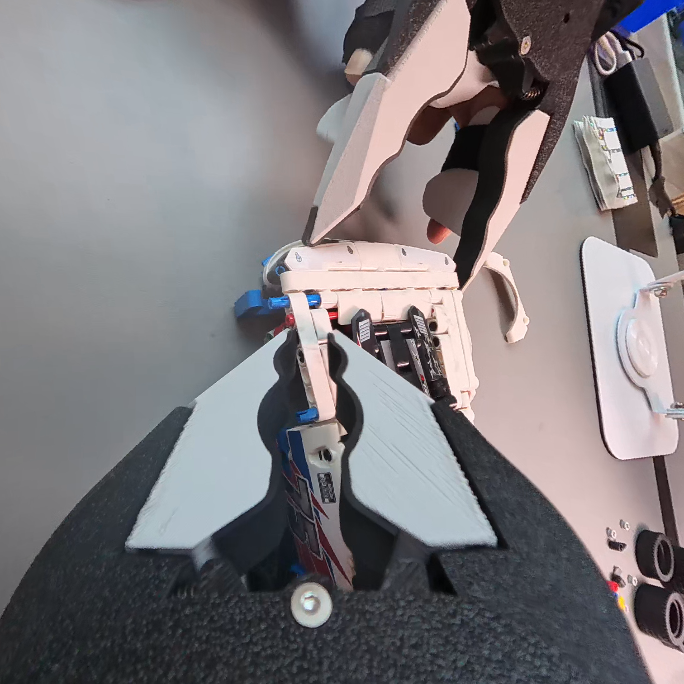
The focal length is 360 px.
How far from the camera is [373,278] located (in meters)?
0.175

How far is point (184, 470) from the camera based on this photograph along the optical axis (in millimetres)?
73

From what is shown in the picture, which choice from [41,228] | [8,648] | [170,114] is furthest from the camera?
[170,114]

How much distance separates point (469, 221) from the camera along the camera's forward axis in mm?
211

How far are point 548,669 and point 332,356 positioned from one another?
0.313ft

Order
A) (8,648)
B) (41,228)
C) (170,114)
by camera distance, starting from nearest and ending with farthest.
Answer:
(8,648) → (41,228) → (170,114)

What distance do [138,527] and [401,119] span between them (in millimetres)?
163

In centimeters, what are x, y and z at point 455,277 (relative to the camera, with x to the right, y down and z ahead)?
(5.9, -3.3, 20.4)

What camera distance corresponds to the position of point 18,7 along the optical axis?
15.6 centimetres

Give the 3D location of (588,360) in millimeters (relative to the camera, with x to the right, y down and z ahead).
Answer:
(233, 20, 368)

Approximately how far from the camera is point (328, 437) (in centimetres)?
14.4

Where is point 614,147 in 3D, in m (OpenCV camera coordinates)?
(0.308, -0.219, 0.463)

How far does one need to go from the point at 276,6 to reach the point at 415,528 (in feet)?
0.974

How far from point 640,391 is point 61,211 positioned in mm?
513

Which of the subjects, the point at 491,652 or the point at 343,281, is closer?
the point at 491,652

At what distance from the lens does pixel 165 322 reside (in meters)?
0.162

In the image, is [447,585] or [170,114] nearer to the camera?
[447,585]

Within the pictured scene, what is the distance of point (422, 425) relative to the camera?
0.090m

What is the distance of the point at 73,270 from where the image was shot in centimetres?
14.6

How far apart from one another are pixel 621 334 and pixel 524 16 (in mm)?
340

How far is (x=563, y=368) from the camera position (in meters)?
0.340

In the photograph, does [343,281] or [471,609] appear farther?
[343,281]

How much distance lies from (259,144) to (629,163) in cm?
52.0
